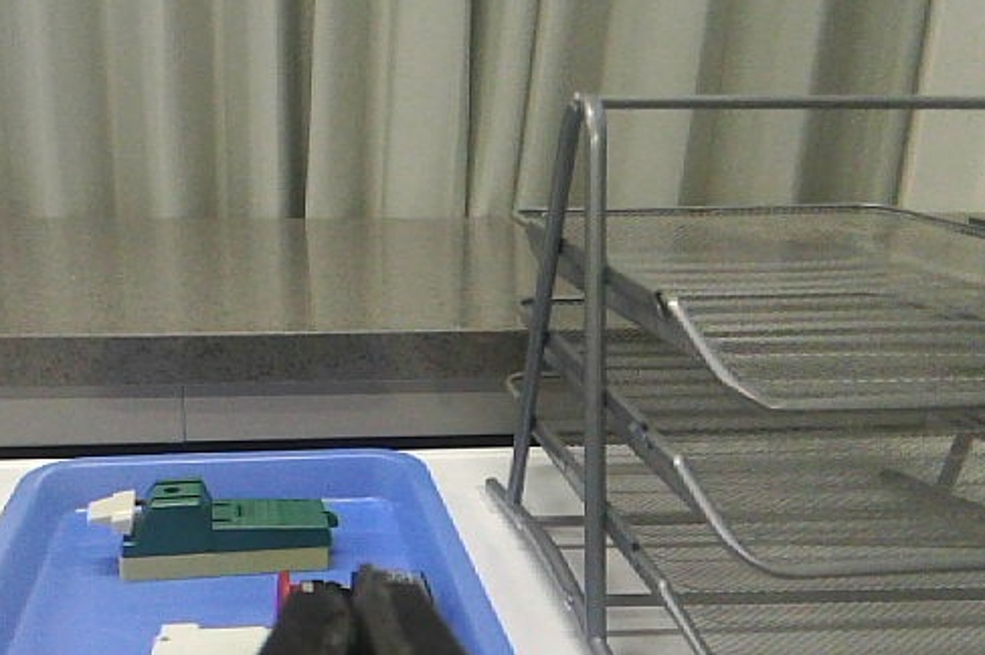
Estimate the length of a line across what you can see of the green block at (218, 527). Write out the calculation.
Physical span ≈ 12.3 cm
Edge pixels: (126, 532), (336, 521)
Span in the image = √((336 - 126)² + (532 - 521)²) = 210 px
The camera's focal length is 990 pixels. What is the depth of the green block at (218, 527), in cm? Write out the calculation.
Depth = focal length × physical span / span in the image = 990 × 12.3 / 210 = 58.0 cm
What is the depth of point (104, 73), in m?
1.29
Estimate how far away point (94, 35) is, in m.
1.27
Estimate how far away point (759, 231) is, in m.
0.70
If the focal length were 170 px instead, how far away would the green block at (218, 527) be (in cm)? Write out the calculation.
Depth = focal length × physical span / span in the image = 170 × 12.3 / 210 = 10.0 cm
